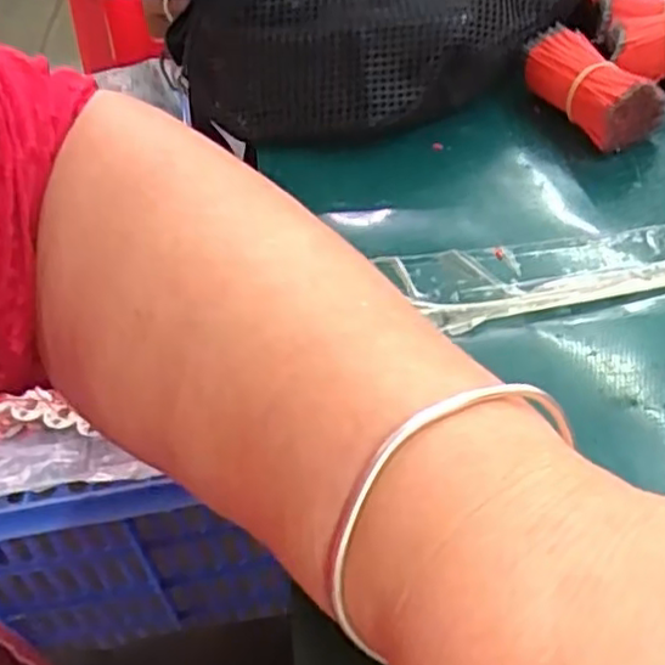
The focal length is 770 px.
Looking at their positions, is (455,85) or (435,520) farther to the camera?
(455,85)

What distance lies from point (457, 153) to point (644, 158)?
0.09 meters

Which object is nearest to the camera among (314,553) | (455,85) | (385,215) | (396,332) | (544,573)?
(544,573)

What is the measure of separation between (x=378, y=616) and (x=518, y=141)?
26.7cm

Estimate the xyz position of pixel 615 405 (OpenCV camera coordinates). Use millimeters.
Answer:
(95, 25, 255)

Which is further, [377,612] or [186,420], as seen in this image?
[186,420]

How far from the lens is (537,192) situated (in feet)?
1.10

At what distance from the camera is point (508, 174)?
34.5 centimetres

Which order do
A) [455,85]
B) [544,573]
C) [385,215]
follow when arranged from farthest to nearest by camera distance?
[455,85], [385,215], [544,573]

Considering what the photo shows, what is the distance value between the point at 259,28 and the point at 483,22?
10.6 centimetres

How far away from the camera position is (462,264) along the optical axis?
30.7cm

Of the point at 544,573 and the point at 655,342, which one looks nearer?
the point at 544,573

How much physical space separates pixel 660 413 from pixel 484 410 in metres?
0.11

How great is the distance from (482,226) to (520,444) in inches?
6.98

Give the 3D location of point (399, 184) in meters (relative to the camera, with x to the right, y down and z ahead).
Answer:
(0.031, -0.068, 0.349)

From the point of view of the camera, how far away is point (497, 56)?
0.37m

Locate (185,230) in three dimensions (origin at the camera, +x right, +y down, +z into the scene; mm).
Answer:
(-41, -29, 221)

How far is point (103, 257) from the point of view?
22.1 cm

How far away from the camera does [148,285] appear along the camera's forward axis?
8.43 inches

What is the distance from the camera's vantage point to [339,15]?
1.150 feet

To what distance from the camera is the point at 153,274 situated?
21.5 centimetres

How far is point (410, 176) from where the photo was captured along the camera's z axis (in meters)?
0.35

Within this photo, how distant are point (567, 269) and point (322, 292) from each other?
0.463ft
